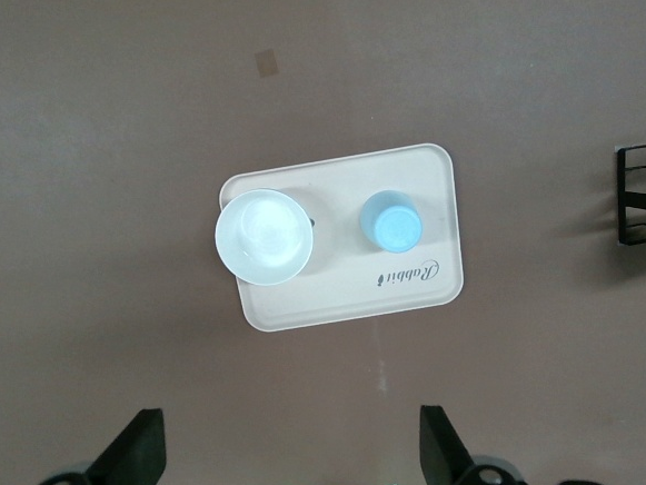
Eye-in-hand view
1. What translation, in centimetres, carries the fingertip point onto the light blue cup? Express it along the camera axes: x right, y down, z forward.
(9.0, -9.4, 33.0)
